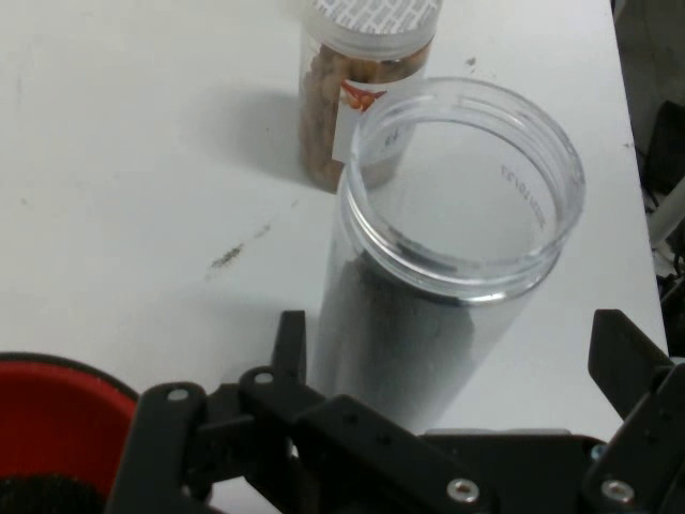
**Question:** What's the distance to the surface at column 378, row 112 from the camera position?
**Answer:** Its depth is about 17.7 cm.

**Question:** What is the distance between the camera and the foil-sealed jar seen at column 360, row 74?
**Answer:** Approximately 30.0 cm.

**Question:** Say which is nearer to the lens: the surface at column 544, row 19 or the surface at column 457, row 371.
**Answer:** the surface at column 457, row 371

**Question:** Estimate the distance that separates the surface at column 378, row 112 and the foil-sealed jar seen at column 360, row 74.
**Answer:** I get 13.0 cm.

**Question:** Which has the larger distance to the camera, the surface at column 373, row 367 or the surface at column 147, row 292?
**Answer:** The surface at column 147, row 292 lies farther out.

